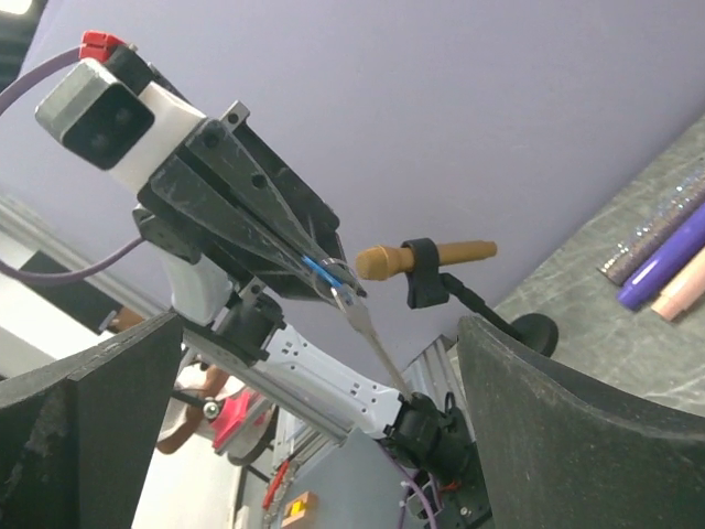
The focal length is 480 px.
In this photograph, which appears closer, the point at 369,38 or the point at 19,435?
the point at 19,435

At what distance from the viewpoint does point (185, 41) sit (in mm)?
737

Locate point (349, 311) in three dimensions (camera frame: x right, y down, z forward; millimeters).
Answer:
(-2, 22, 226)

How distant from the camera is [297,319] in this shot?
93.3 cm

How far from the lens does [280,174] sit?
0.933 feet

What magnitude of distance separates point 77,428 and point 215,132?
0.616ft

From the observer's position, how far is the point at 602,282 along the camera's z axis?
71.6cm

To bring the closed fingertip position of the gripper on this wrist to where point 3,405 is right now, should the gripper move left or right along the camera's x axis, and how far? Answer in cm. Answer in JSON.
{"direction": "left", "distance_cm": 4.4}

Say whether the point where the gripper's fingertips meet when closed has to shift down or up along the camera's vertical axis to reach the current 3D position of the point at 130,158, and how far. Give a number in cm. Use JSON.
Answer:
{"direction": "up", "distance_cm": 7.5}

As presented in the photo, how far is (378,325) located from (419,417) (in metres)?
0.32

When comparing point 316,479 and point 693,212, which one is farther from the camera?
point 316,479

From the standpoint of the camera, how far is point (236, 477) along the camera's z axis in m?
3.24

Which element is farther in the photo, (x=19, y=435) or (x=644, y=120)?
(x=644, y=120)

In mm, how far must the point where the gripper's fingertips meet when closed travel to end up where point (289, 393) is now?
865

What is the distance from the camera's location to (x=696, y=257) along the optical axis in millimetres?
576

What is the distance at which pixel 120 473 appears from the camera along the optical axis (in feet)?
0.35

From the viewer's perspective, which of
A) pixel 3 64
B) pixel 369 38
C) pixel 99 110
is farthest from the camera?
pixel 3 64

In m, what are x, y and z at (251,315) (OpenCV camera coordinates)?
(-0.128, 0.065, 0.600)

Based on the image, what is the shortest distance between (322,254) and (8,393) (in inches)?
6.34

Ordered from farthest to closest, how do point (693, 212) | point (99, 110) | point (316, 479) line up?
point (316, 479), point (693, 212), point (99, 110)

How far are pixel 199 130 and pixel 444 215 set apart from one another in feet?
2.17

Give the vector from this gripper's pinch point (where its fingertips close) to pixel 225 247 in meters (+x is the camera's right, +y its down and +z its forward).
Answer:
(-0.063, -0.028, 0.126)

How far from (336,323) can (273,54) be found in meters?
0.50

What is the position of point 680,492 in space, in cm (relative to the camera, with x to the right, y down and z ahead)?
(3.7, 2.6, 5.5)

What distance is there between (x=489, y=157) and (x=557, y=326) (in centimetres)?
30.3

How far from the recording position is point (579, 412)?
7.6 cm

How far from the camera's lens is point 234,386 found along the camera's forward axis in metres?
1.64
